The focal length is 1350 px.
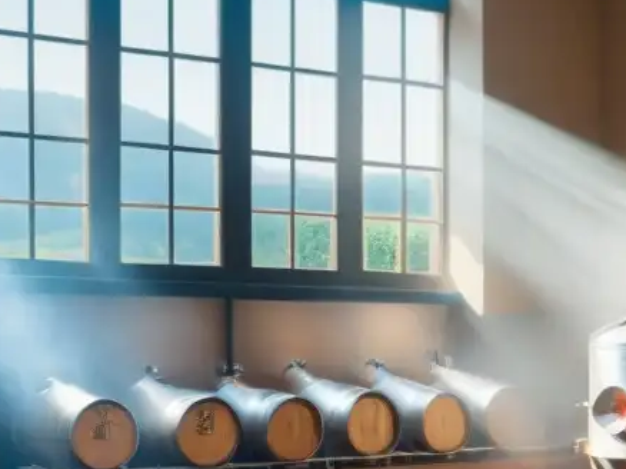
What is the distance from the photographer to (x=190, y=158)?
29.7ft

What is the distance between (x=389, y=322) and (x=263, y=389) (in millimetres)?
1451

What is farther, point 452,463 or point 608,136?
point 608,136

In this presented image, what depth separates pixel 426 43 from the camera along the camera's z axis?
1008 centimetres

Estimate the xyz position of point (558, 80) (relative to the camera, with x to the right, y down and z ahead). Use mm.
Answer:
(1831, -1149, 10123)

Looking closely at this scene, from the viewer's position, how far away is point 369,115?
32.0 ft

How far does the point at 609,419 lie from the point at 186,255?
3.26m

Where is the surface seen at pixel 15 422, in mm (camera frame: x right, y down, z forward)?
(-1639, 1043, 7619)

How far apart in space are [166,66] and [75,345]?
1925 millimetres

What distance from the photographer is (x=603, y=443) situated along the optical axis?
22.5ft

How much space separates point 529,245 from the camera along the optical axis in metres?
9.86

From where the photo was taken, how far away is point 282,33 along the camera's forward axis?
9417 mm

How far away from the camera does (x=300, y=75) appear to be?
947 cm

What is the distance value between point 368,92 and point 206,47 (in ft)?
4.13

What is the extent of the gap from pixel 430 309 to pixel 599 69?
232cm

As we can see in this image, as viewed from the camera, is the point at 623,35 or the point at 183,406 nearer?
the point at 183,406

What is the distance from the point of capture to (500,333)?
31.7ft

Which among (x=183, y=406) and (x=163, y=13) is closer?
(x=183, y=406)

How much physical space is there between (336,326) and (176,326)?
1.17 m

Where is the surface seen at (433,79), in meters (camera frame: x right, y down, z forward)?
(0.90, -1.14, 10.09)

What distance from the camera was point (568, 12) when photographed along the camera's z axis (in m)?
10.3
